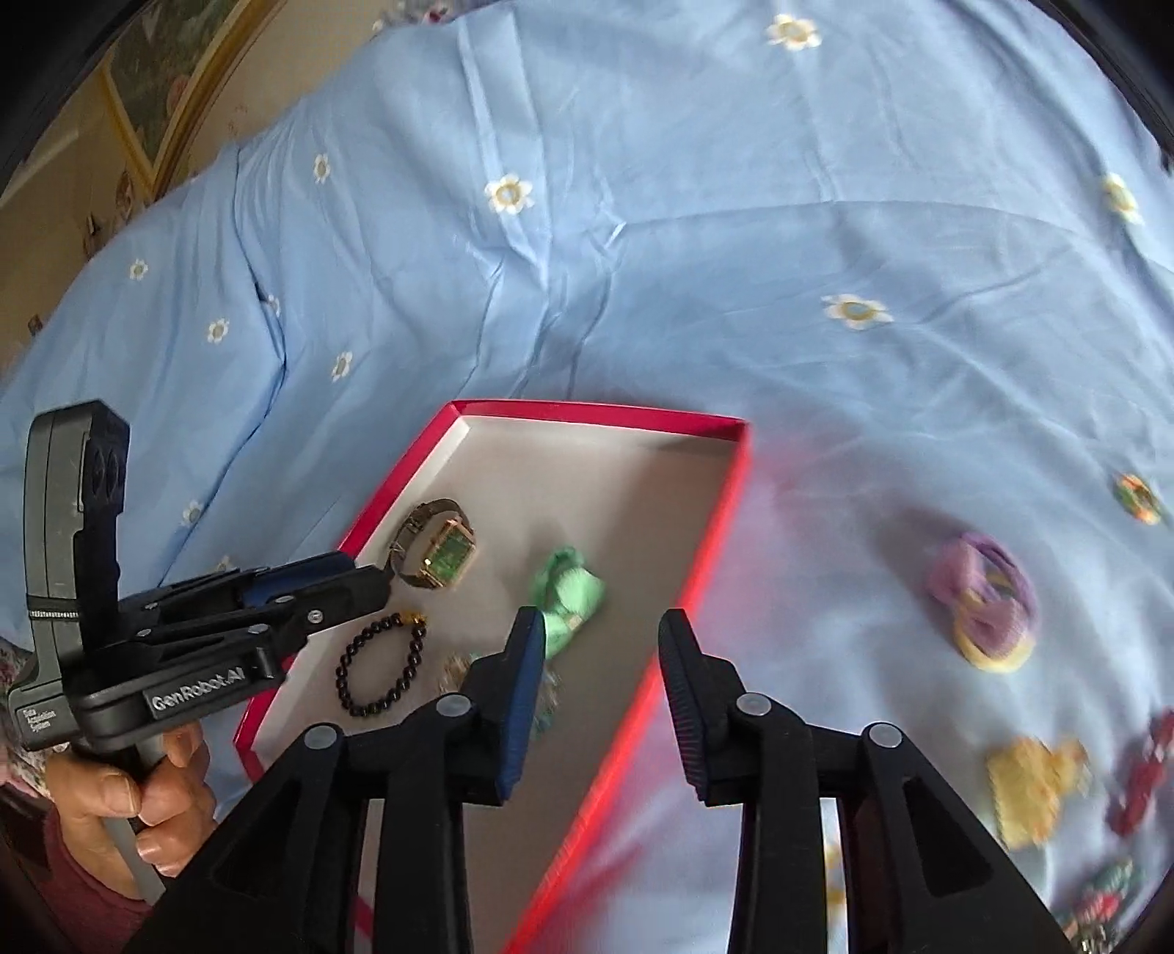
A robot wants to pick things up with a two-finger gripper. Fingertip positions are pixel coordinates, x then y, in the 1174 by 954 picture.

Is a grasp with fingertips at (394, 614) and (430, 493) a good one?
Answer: No

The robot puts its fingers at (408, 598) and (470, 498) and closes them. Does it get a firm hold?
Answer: Yes

